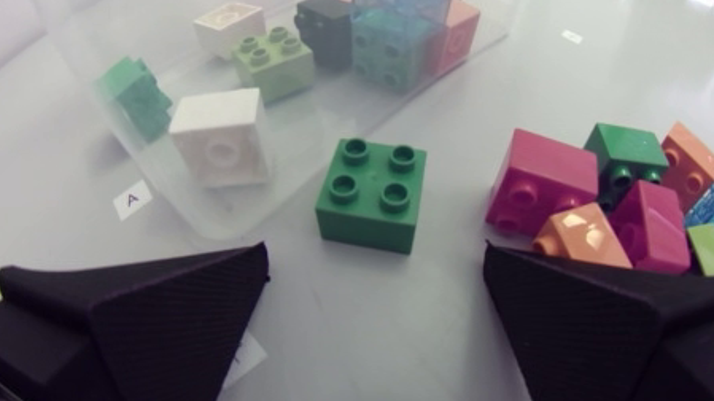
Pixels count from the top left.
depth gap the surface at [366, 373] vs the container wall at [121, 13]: 4.9 centimeters
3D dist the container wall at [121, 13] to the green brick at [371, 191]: 8.6 centimeters
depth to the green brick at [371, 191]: 11.4 centimeters
